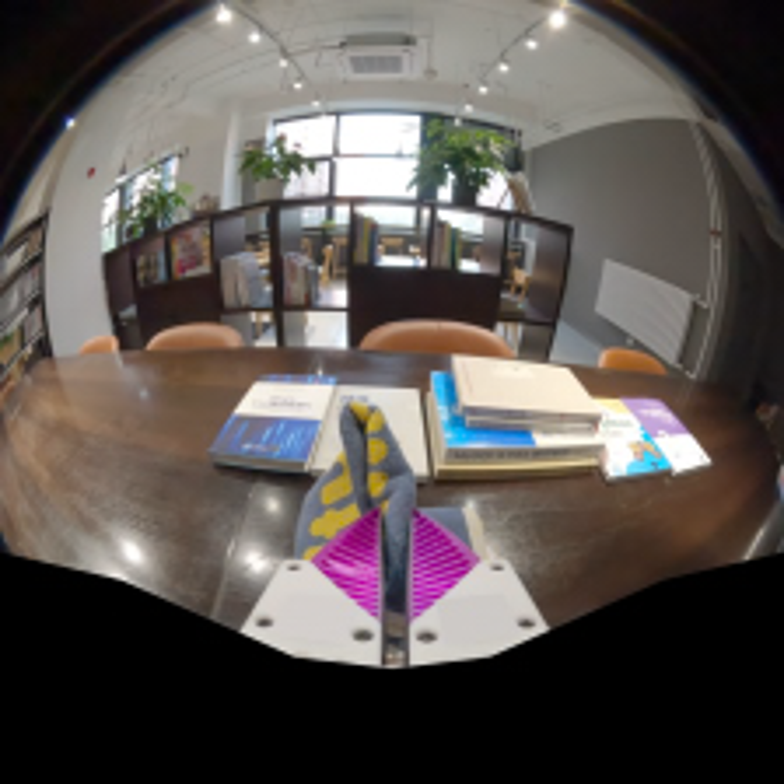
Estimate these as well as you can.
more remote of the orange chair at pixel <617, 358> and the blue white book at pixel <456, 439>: orange chair
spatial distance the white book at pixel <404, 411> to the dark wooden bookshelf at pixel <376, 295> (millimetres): 1040
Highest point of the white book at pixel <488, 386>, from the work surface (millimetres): 87
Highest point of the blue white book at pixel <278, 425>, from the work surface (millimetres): 34
